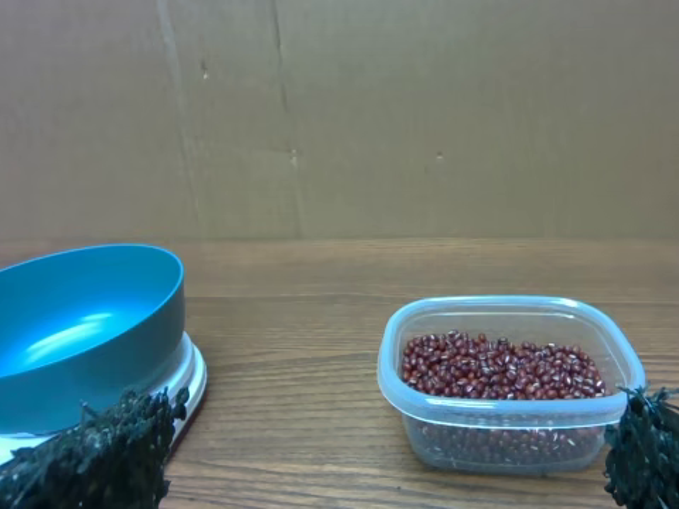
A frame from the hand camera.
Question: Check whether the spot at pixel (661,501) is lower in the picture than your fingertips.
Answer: yes

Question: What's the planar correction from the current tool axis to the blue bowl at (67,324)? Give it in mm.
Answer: 273 left and 138 down

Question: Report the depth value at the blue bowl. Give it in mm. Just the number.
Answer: 373

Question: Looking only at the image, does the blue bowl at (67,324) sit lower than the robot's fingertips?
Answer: no

